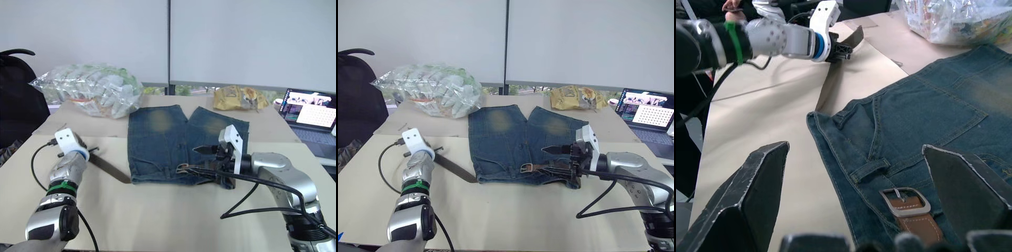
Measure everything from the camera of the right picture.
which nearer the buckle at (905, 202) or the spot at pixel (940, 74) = buckle at (905, 202)
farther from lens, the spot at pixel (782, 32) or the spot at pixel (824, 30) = spot at pixel (824, 30)
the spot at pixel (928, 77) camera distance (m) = 0.383
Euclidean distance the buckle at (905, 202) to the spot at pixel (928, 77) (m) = 0.270
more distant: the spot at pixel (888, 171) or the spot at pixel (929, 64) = spot at pixel (929, 64)
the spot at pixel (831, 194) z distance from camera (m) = 0.231
